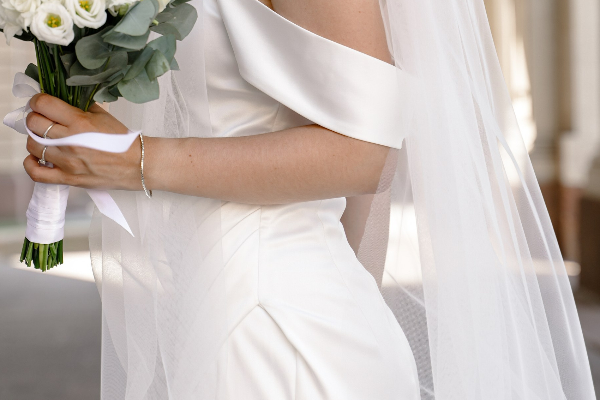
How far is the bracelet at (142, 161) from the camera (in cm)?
232.0
